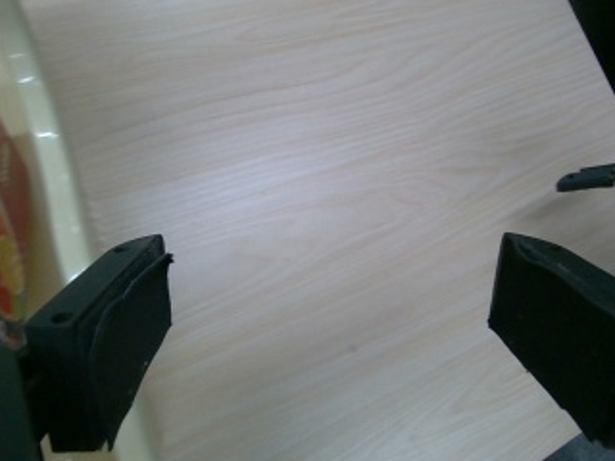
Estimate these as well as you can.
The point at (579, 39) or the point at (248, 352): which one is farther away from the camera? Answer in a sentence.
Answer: Given the point at (579, 39) and the point at (248, 352), the farther one from the lens is the point at (579, 39).
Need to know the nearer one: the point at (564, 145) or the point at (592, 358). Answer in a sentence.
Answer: From the camera's viewpoint, the closer of the point at (564, 145) and the point at (592, 358) is the point at (592, 358).
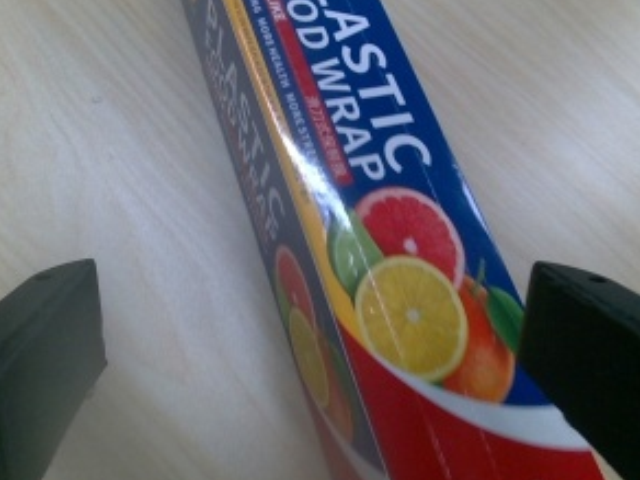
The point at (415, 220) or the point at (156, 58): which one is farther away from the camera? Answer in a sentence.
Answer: Given the point at (415, 220) and the point at (156, 58), the farther one from the lens is the point at (156, 58).
